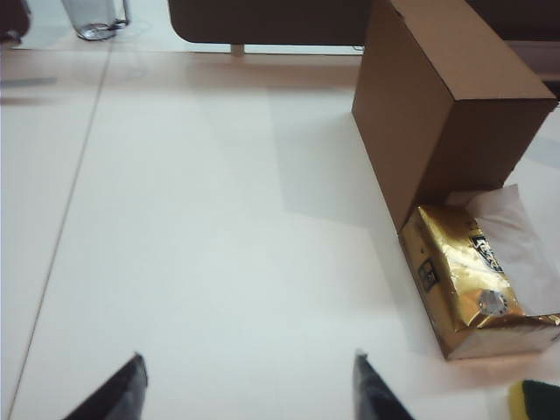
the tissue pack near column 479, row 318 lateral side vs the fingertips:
right
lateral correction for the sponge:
right
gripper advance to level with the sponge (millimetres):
135
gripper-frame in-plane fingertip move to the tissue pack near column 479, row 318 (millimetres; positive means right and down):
161, 152
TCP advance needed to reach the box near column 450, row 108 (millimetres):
260
